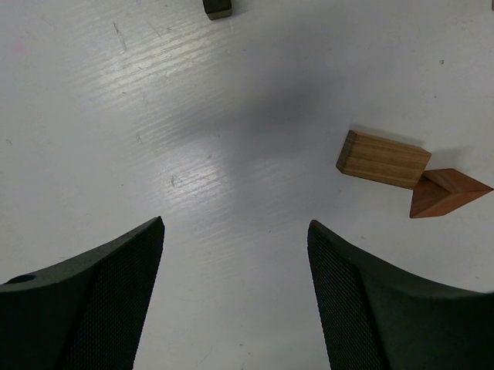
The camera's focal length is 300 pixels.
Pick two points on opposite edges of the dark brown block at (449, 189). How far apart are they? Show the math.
Real span ≈ 3.3 cm
Opposite edges: (447, 168), (452, 211)
Span in pixels = √((452 - 447)² + (211 - 168)²) = 43 px
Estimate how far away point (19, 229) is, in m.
0.238
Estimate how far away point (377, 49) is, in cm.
19.7
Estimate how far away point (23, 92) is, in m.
0.198
